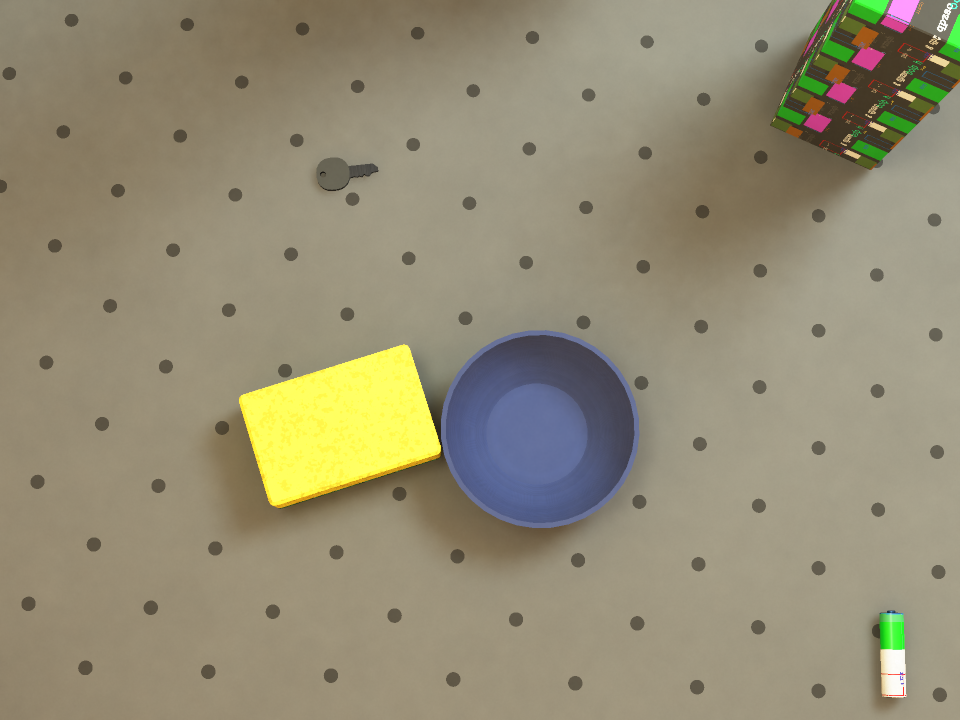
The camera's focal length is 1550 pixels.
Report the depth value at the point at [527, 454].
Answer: It's 0.956 m away.
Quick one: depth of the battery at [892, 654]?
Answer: I'd say 0.932 m.
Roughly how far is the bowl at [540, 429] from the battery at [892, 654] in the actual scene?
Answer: It comes to 0.251 m.
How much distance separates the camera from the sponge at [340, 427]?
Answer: Looks like 0.923 m.
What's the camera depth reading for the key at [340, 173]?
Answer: I'd say 0.980 m.
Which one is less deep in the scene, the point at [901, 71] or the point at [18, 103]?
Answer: Closer: the point at [901, 71]
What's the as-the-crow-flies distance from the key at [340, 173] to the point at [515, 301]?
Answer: Roughly 0.137 m in a straight line.
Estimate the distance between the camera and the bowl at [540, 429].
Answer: It's roughly 0.958 m from the lens.
